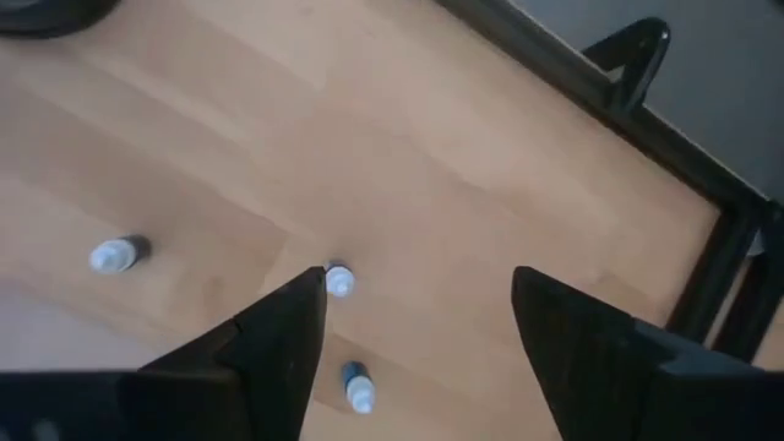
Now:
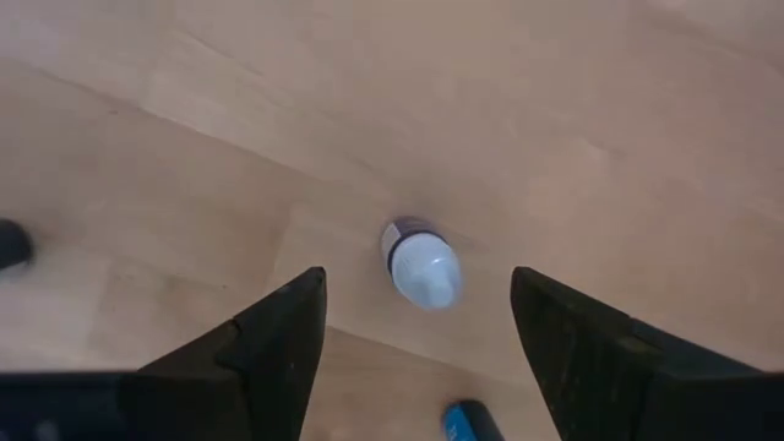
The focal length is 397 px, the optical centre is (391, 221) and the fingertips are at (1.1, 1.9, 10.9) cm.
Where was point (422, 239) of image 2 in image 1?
[342, 267]
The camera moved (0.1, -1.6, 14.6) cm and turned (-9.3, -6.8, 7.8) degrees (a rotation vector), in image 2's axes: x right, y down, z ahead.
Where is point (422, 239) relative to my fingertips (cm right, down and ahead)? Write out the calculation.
Match in image 1: (342, 267)
Lens distortion: small
Corrected for the turn = (342, 267) rotated by (9.3, 6.8, -7.8) degrees = (392, 205)
Parallax in y = 205 - 239 = -34 px
Pixels from centre = 205 - 221 = -16 px
Depth = (focal length · move down - pixels from centre · move ahead) / parallax = (397 · (-1.6) - (-16) · 14.6) / (-34) = (-635.2 - (-233.6)) / (-34) = -401.6 / (-34) = 11.8 cm
Right of the camera = (x - centre x) · depth / focal length = (422 - 391) · 11.8 / 397 = 0.9 cm
Down from the camera = (y - centre y) · depth / focal length = (239 - 221) · 11.8 / 397 = 0.5 cm
From the fingertips = (right, down, depth) - fingertips = (0.9, 0.5, 11.8) - (1.1, 1.9, 10.9) = (-0.2, -1.4, 0.9) cm
Between the fingers? maybe
